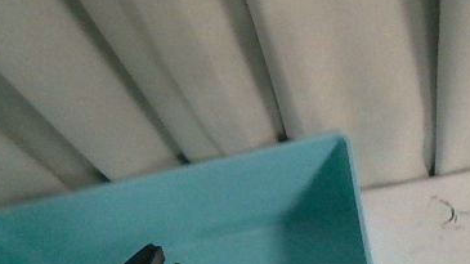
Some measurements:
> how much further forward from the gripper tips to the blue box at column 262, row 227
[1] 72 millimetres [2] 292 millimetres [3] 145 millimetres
2
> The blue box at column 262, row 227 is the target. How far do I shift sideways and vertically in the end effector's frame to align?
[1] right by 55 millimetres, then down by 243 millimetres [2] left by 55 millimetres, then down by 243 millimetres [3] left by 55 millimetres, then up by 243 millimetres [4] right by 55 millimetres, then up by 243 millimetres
2
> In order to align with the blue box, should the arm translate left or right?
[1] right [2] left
2
